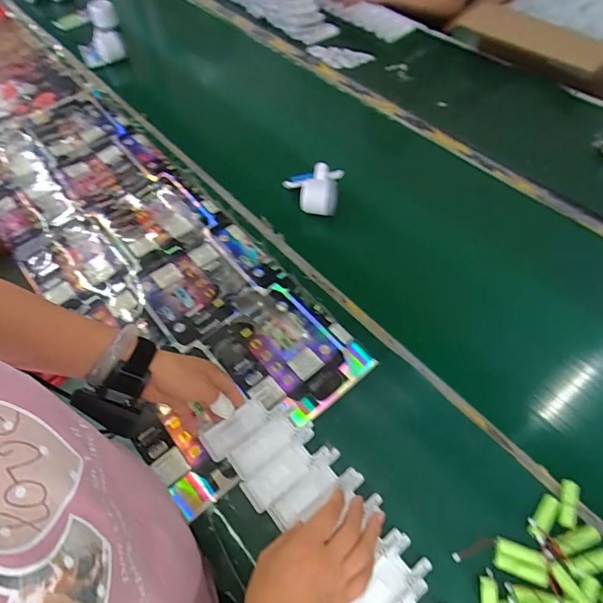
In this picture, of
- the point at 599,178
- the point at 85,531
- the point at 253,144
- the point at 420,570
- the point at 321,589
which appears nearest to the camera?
the point at 85,531

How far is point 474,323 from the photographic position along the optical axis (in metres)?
0.972

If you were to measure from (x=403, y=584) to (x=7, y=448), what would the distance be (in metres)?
0.406

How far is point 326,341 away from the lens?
60.7cm

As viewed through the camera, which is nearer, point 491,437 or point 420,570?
point 420,570

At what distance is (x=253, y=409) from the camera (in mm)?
548

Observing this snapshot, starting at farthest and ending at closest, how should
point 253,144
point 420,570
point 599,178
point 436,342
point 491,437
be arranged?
1. point 253,144
2. point 436,342
3. point 599,178
4. point 491,437
5. point 420,570

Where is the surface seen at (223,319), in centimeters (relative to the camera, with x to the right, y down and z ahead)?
(-11.8, 2.7, 63.8)

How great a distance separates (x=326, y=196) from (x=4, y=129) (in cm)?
81.1

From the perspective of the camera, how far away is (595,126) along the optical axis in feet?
2.807

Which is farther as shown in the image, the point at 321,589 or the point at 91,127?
the point at 91,127

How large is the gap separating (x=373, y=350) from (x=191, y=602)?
358 mm

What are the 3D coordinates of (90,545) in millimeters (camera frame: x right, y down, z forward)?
(-109, 127, 218)

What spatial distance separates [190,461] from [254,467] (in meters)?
0.079

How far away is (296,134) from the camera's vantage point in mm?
1285

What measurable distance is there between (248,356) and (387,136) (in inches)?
27.43

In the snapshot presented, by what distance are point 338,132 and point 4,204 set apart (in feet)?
2.582

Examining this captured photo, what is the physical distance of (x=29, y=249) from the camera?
29.07 inches

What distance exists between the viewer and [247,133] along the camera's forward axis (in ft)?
4.495

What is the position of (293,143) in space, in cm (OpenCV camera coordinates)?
(-2.4, -49.2, 131.4)

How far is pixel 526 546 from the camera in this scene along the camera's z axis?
45.2 cm

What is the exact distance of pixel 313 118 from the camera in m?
1.184

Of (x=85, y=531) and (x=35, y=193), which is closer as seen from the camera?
(x=85, y=531)
